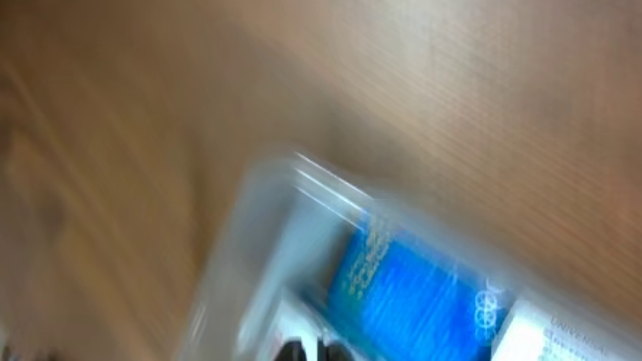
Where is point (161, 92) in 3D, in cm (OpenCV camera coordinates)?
(-12.2, -6.8, 36.1)

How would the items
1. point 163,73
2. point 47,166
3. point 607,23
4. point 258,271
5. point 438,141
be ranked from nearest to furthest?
point 607,23, point 438,141, point 258,271, point 163,73, point 47,166

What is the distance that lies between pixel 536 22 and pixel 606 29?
0.098ft

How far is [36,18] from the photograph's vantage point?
460mm

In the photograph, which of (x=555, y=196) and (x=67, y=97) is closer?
(x=555, y=196)

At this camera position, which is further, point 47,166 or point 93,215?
point 47,166

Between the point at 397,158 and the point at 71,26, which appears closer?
the point at 397,158

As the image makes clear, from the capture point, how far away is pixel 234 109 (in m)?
0.321

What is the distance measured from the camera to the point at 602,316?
0.205m

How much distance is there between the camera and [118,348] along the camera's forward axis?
0.385 m

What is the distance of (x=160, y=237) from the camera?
0.359 meters

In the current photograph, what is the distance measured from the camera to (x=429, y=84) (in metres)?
0.250

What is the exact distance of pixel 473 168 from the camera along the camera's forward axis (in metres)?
0.237

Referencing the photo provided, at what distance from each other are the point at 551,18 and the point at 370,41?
94 mm

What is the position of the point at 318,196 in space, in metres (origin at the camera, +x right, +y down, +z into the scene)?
(-0.002, 0.010, 0.283)

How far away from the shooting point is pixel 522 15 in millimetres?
227

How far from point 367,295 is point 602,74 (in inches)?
6.07

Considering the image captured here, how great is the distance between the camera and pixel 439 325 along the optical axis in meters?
0.223

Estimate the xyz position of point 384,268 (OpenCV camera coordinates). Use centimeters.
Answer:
(3.4, 4.7, 24.8)

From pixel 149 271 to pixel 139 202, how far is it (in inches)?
2.18

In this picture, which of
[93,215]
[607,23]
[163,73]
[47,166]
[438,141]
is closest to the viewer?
[607,23]

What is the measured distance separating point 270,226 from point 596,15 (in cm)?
20.9

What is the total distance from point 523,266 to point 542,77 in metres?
0.090
